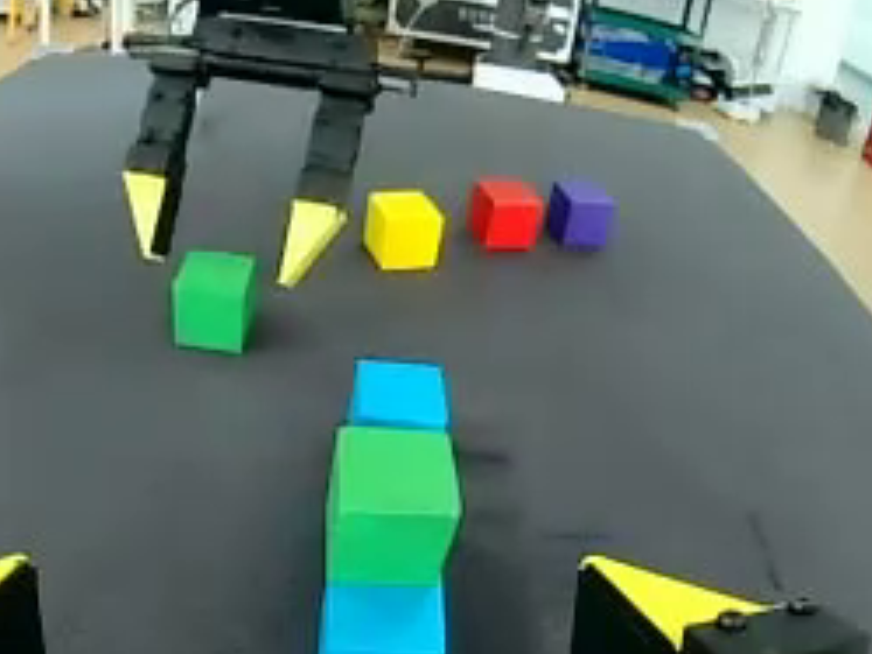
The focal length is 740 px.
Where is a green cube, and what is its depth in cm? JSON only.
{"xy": [393, 491], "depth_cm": 17.4}
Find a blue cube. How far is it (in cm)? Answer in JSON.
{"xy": [376, 631], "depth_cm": 17.3}
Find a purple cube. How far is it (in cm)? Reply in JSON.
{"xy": [579, 215], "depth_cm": 41.6}
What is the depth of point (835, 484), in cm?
26.5
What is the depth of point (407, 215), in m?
0.374
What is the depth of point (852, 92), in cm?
396.3
